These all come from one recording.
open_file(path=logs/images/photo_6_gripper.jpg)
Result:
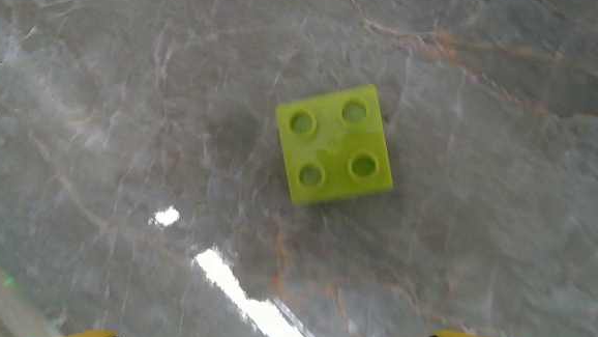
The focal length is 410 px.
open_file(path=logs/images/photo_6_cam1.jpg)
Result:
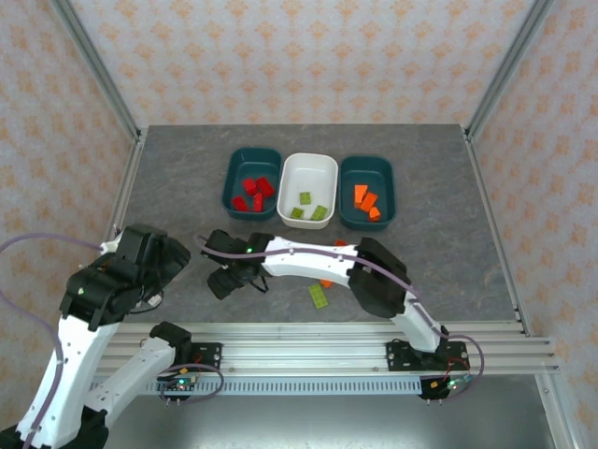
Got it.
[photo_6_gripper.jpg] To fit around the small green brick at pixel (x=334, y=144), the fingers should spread 3.1 cm.
